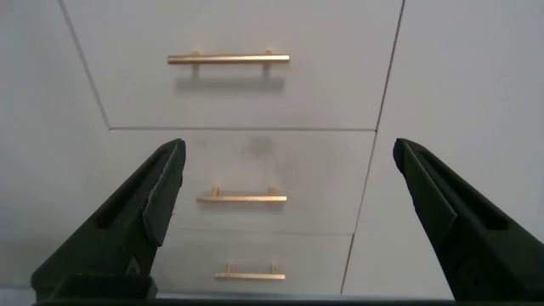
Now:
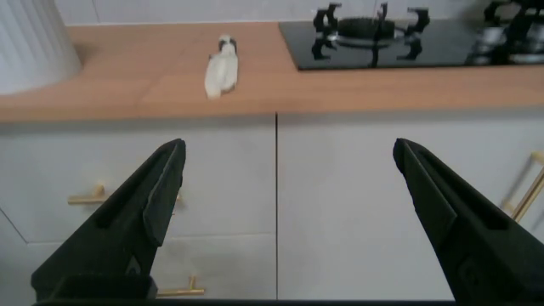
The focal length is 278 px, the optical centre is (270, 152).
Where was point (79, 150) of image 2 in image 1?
out of view
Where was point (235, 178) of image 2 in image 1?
[353, 55]
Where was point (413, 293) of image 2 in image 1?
hidden
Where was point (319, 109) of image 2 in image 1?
out of view
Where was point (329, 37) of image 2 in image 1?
out of view
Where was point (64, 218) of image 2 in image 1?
[150, 103]
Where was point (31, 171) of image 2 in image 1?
[130, 29]
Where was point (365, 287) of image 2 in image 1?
hidden
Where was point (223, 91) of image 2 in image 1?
out of view
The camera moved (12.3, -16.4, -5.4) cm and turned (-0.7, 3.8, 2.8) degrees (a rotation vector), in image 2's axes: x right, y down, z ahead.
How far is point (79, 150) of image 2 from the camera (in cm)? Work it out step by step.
Same point in image 1: out of view, so can't triangulate
Estimated depth ≈ 34.7 cm
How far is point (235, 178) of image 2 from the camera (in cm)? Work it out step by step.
Same point in image 1: (353, 55)
Lens distortion: small
Without the rotation = (353, 55) rotated by (0.7, -3.8, -2.8) degrees = (329, 49)
Disparity in y = 49 - 178 = -129 px
Pixels from centre = 49 - 152 = -103 px
Depth = (focal length * move down - pixels from centre * move ahead) / disparity = (278 * (-16.4) - (-103) * (-5.4)) / (-129) = (-4559.2 - 556.2) / (-129) = -5115.4 / (-129) = 39.7 cm
